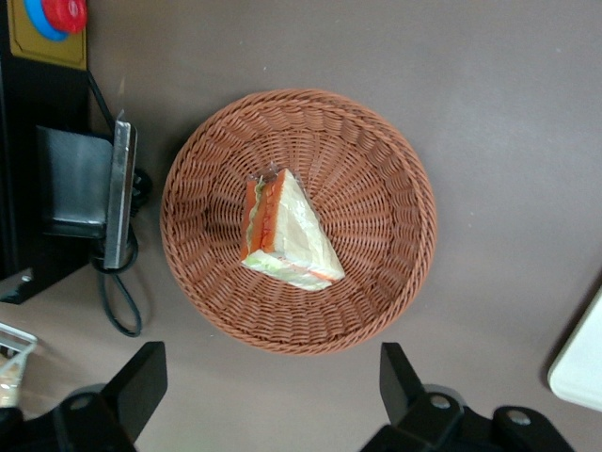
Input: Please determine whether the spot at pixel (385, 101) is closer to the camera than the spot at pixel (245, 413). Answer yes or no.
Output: yes
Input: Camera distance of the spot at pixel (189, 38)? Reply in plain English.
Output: Estimated at 387 mm.
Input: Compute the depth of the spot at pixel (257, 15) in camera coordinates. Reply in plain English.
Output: Somewhere near 376 mm.
